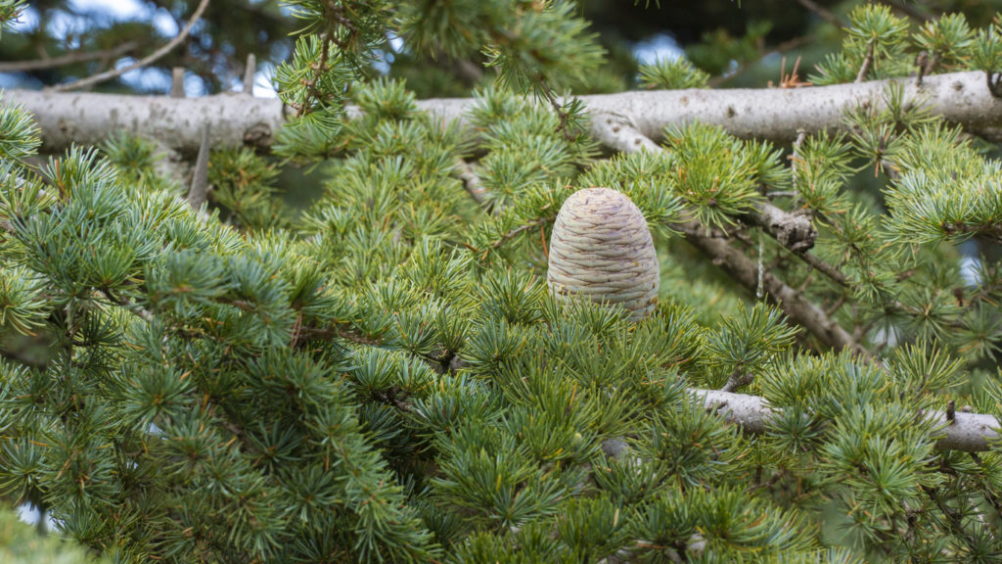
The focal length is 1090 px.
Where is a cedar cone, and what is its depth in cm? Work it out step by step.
Position in the image: (603, 252)
Endpoints: (571, 195), (642, 318)
Size in pixels = √((642 - 571)² + (318 - 195)²) = 142 px
True size ≈ 7.1 cm
Depth = focal length × true size / size in pixels = 1090 × 7.1 / 142 = 54.5 cm
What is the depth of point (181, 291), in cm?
43.1
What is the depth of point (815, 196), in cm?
63.0
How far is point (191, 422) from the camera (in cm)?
44.5
